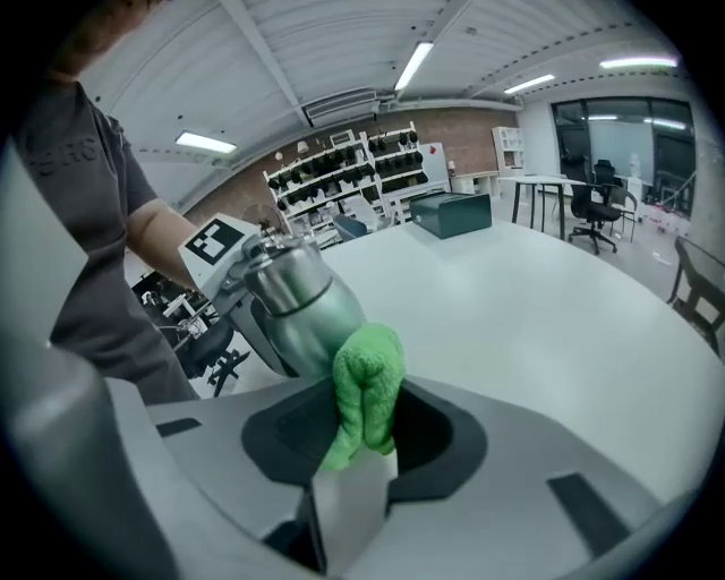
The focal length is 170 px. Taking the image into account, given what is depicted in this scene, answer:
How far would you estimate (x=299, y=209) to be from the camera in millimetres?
3168

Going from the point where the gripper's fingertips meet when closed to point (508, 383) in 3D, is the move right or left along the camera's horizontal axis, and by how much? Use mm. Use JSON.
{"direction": "right", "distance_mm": 124}

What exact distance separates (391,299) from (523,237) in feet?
1.015

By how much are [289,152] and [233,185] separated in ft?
5.167

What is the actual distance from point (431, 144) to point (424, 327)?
13.414ft

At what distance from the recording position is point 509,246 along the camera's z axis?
26.3 centimetres

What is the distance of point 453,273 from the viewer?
0.838 ft

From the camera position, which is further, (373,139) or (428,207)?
(373,139)

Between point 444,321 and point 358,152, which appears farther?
point 358,152

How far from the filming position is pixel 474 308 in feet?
0.615

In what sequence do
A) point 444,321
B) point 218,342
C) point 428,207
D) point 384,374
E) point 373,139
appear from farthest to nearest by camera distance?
point 373,139 → point 218,342 → point 428,207 → point 444,321 → point 384,374

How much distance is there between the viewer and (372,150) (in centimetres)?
269.7

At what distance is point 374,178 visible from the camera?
2.979 metres

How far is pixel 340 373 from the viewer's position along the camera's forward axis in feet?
0.297

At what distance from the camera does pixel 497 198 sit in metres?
3.391

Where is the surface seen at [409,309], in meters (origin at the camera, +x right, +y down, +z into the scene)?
(0.057, 0.025, 0.224)

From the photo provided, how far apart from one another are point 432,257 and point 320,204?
3.514 metres

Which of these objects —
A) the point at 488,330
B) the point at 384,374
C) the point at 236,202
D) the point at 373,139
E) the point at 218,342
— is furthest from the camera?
the point at 236,202

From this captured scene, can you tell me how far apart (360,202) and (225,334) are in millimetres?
2019

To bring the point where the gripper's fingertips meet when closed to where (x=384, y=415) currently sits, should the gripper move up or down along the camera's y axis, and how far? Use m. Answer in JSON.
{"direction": "down", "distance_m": 0.023}

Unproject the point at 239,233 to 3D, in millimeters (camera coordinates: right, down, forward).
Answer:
(-140, -63, 159)

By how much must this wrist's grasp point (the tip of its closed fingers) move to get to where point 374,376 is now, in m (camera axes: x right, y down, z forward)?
(0.011, -0.004, -0.015)

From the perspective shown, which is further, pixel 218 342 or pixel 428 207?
pixel 218 342

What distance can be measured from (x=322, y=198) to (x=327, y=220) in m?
0.447

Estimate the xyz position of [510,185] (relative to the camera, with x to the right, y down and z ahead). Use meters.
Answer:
(3.630, -2.686, 3.171)

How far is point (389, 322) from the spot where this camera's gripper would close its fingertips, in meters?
0.117

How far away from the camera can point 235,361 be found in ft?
3.965
